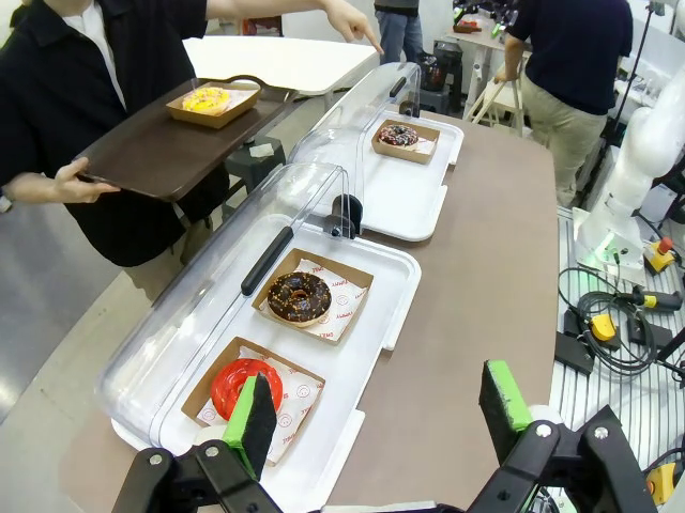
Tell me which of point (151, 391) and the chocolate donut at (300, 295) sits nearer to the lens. point (151, 391)
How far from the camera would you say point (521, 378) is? about 51 cm
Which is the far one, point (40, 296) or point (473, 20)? point (473, 20)
